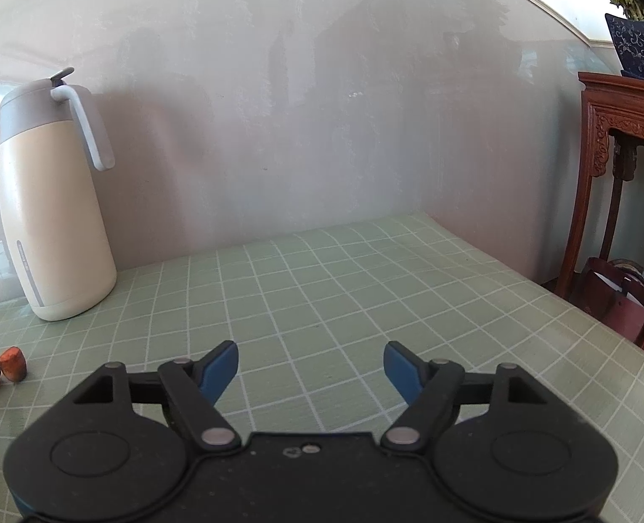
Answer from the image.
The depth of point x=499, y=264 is 331 millimeters.
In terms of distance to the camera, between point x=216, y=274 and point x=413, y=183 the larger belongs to point x=413, y=183.
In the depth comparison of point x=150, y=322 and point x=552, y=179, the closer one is point x=150, y=322.
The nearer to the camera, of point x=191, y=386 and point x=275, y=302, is point x=191, y=386.
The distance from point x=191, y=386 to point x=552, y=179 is 843 millimeters.
